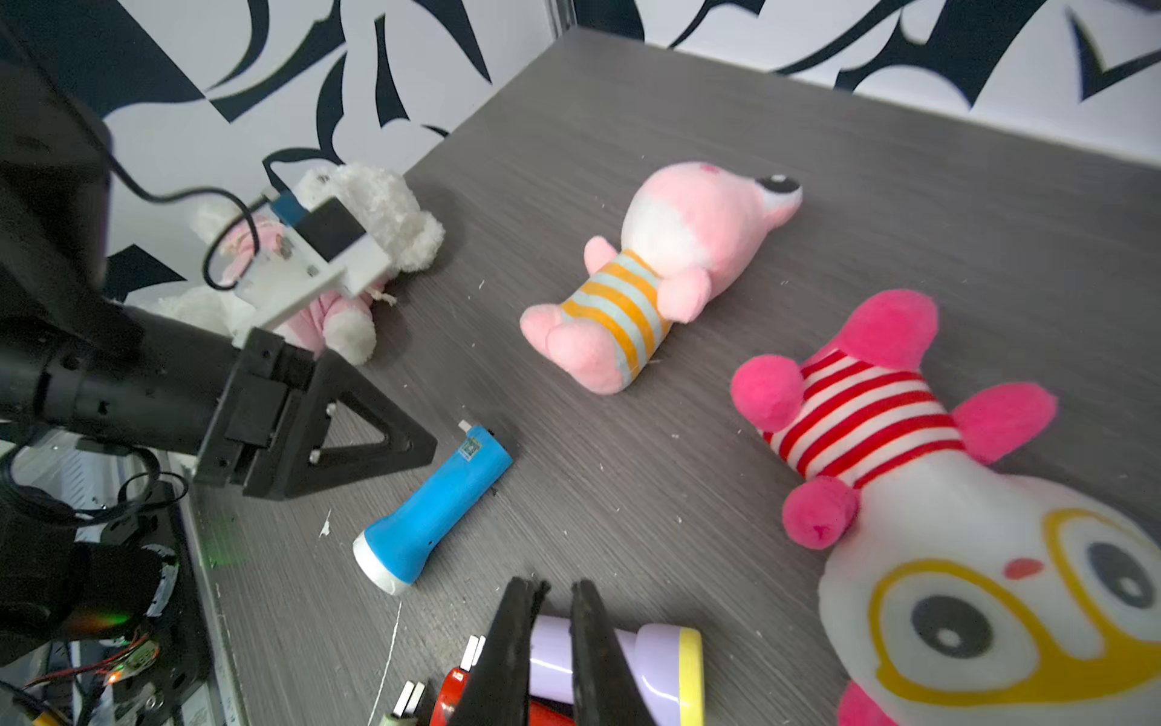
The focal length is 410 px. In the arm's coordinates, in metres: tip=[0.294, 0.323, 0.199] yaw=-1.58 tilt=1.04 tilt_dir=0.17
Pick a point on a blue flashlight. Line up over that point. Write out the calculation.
Blue flashlight: at (393, 548)
Spot straight below the gripper: (647, 623)
Gap right in the image: about -0.157 m
Gap up in the image: about 0.039 m
Image right, in the arm's axes = (cos(yaw), sin(yaw)) = (cos(-1.58), sin(-1.58)) = (-0.009, -1.000)
Image up, in the arm's axes = (-sin(yaw), cos(yaw)) = (1.000, -0.009)
Move = gap right * image right + gap up * image up = -0.157 * (-0.009, -1.000) + 0.039 * (1.000, -0.009) = (0.040, 0.157) m
New position = tip + move = (0.294, 0.323) + (0.040, 0.157) = (0.334, 0.480) m
Length of the move = sqrt(0.040^2 + 0.157^2) = 0.162 m
Lined up before moving (within 0.02 m)? 0.162 >= 0.02, so no
